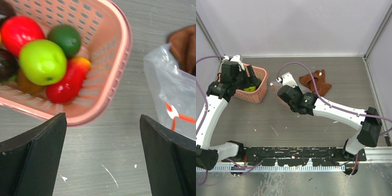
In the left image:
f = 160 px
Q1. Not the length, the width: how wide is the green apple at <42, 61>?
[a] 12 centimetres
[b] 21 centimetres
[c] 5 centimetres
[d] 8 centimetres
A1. d

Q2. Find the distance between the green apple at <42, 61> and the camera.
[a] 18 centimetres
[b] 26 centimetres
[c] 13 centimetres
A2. b

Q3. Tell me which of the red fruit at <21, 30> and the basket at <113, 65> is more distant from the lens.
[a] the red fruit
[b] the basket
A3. a

